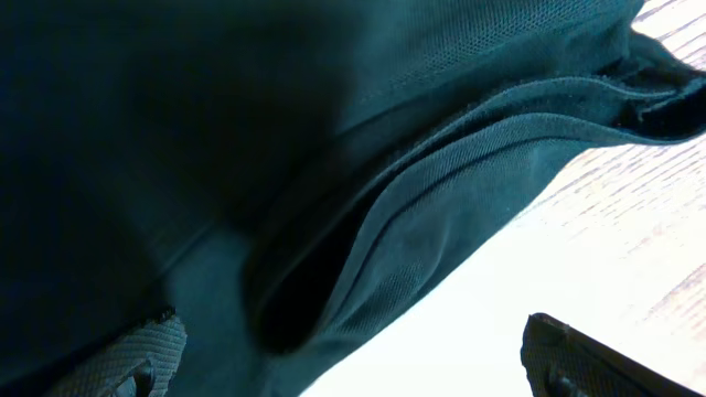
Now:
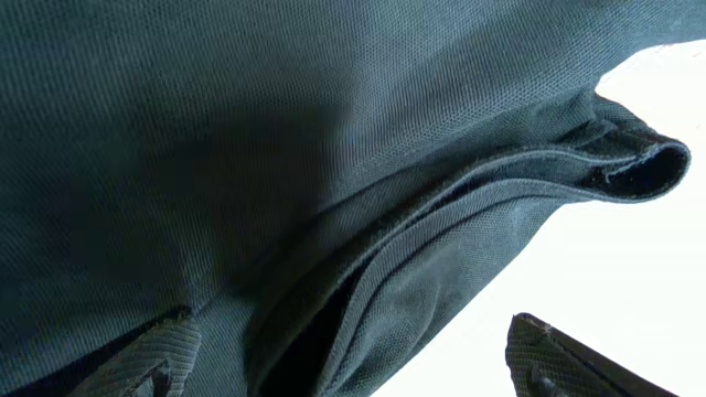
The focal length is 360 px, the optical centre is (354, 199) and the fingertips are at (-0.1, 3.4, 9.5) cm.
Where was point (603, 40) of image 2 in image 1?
out of view
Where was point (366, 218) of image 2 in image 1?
[378, 147]
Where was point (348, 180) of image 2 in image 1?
[361, 103]
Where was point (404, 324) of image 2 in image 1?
[412, 264]
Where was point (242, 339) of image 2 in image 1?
[239, 274]
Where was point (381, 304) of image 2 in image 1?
[390, 240]
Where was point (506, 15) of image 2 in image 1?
out of view
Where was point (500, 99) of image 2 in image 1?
[536, 14]
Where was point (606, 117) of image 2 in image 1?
[641, 55]
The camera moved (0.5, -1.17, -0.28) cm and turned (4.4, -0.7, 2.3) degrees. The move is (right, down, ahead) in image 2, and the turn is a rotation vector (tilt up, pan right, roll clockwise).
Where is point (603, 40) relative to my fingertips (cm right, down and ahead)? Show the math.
Match in image 1: out of view, so can't triangulate
Depth by eye ~ 9.8 cm
Right of the camera = (x - centre x) * depth / focal length = (603 - 354) * 9.8 / 360 = 6.8 cm
Down from the camera = (y - centre y) * depth / focal length = (40 - 199) * 9.8 / 360 = -4.3 cm
From the fingertips = (right, down, depth) - fingertips = (6.8, -4.3, 9.8) - (-0.1, 3.4, 9.5) = (6.9, -7.7, 0.3) cm
Between the fingers? no
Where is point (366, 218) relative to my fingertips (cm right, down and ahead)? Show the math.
Match in image 1: (378, 147)
Lens distortion: small
Without the rotation = (378, 147) rotated by (-4.4, 0.7, -2.3) degrees = (381, 174)
Disparity in y = 174 - 218 = -44 px
Pixels from centre = 174 - 199 = -25 px
Depth = (focal length * move down - pixels from centre * move ahead) / disparity = (360 * (-1.17) - (-25) * (-0.28)) / (-44) = (-421.2 - 7) / (-44) = -428.2 / (-44) = 9.7 cm
Right of the camera = (x - centre x) * depth / focal length = (366 - 354) * 9.7 / 360 = 0.3 cm
Down from the camera = (y - centre y) * depth / focal length = (218 - 199) * 9.7 / 360 = 0.5 cm
From the fingertips = (right, down, depth) - fingertips = (0.3, 0.5, 9.7) - (-0.1, 3.4, 9.5) = (0.4, -2.9, 0.2) cm
Between the fingers? no
